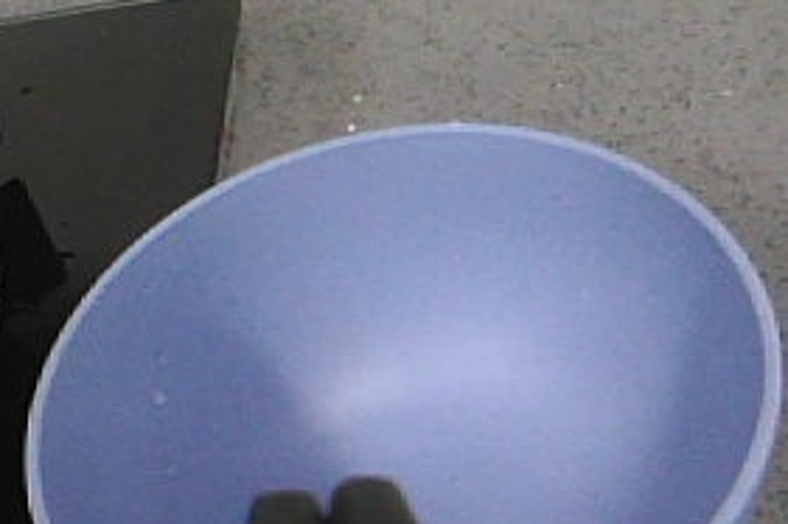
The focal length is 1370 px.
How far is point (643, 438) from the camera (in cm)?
32.2
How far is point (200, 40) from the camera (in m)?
0.509
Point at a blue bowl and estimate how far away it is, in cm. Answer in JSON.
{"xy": [497, 320], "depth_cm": 35.3}
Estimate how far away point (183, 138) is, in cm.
46.5
